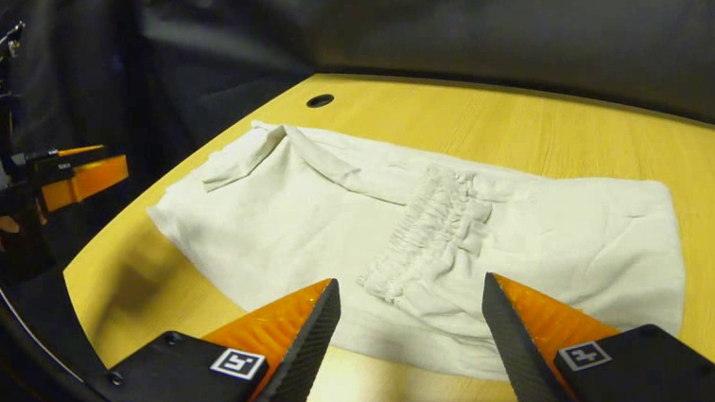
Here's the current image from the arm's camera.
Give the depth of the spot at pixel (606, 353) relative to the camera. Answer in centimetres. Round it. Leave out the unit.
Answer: 6
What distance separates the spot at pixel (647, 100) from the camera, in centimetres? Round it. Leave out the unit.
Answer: 30
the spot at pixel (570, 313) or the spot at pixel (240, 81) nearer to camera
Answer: spot at pixel (570, 313)
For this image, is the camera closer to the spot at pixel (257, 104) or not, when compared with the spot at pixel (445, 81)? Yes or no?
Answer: No
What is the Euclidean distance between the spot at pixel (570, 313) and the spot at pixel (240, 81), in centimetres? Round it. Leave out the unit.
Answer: 83
